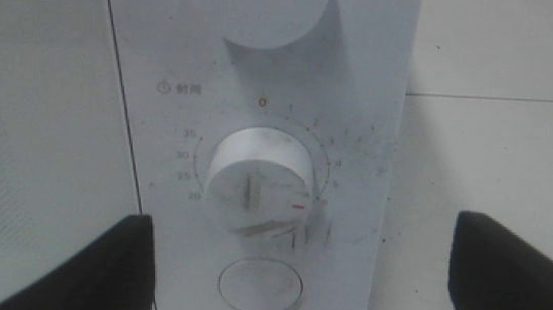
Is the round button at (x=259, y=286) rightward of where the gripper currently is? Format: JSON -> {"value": false}
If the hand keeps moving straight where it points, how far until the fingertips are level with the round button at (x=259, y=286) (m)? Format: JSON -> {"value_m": 0.078}
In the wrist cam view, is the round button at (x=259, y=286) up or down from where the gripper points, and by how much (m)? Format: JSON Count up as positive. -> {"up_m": -0.074}
